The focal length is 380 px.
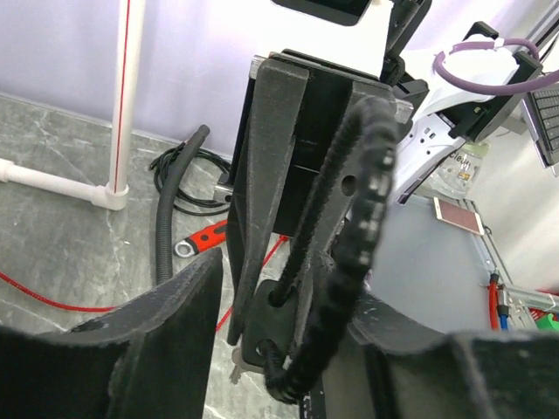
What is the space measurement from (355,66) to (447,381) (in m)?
0.166

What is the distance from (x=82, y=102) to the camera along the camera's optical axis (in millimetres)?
762

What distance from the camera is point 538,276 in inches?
71.75

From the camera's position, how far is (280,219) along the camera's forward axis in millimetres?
191

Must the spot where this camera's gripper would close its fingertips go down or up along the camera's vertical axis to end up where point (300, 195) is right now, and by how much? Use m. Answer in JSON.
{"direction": "up", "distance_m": 0.025}

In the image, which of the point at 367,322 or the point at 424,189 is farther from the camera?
the point at 424,189

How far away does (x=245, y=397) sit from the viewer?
50.6cm

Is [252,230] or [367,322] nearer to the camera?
[367,322]

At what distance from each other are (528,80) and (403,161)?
0.174 m

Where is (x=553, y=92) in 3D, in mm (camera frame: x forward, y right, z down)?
(739, 546, -234)

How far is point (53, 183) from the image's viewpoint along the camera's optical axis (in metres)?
0.588

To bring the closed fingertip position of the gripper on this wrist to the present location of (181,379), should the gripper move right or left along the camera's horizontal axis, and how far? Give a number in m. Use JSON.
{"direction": "left", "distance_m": 0.017}

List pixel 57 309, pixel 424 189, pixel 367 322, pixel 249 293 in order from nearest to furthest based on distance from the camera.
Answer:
1. pixel 367 322
2. pixel 249 293
3. pixel 57 309
4. pixel 424 189

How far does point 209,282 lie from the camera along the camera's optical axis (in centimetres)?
11.7

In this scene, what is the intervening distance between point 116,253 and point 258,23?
1.493 ft

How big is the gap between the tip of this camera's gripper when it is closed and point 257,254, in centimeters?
1.4

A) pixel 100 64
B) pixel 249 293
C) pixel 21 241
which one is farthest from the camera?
pixel 100 64

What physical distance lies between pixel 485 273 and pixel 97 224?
0.836m

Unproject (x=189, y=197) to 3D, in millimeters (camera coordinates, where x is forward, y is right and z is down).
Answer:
(688, -164, -21)

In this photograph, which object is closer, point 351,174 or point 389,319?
point 389,319

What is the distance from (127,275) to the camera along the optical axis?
0.558m

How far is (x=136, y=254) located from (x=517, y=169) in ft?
4.228

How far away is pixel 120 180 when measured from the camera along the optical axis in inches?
22.43

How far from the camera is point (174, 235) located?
0.634 m

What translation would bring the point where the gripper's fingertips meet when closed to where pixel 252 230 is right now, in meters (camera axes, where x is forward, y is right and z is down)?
(0.015, -0.007, -0.009)

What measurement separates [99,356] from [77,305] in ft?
1.739

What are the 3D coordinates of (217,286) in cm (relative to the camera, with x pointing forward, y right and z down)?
(13.0, -2.1, 2.7)
